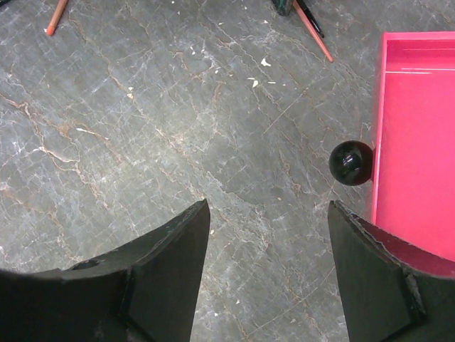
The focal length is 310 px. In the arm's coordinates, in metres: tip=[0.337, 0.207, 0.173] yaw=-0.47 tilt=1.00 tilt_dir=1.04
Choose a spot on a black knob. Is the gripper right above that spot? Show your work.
Black knob: pixel (351, 157)
Spot straight below the gripper: (255, 207)
Offset right in the picture ≈ 0.057 m
Offset up in the picture ≈ 0.032 m
Picture right, in the arm's axes = (cos(yaw), sin(yaw)) = (cos(-0.47), sin(-0.47)) = (0.892, -0.453)
Picture up, in the arm's axes = (-sin(yaw), cos(yaw)) = (0.453, 0.892)
Move = offset right * picture right + offset up * picture up = 0.057 * (0.892, -0.453) + 0.032 * (0.453, 0.892) = (0.065, 0.003) m
New position = tip + move = (0.337, 0.207) + (0.065, 0.003) = (0.402, 0.210) m
Distance to move = sqrt(0.065^2 + 0.003^2) = 0.065 m
Lined up (within 0.02 m)? 0.065 >= 0.02, so no
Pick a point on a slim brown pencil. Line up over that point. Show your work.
Slim brown pencil: pixel (54, 23)
Spot straight below the gripper: (255, 207)
Offset right in the picture ≈ -0.208 m
Offset up in the picture ≈ 0.188 m
Picture right, in the arm's axes = (cos(yaw), sin(yaw)) = (cos(-0.47), sin(-0.47)) = (0.892, -0.453)
Picture up, in the arm's axes = (-sin(yaw), cos(yaw)) = (0.453, 0.892)
Move = offset right * picture right + offset up * picture up = -0.208 * (0.892, -0.453) + 0.188 * (0.453, 0.892) = (-0.100, 0.262) m
New position = tip + move = (0.337, 0.207) + (-0.100, 0.262) = (0.237, 0.469) m
Distance to move = sqrt((-0.100)^2 + 0.262^2) = 0.280 m
Lined up to begin with (within 0.02 m)? 0.280 >= 0.02, so no
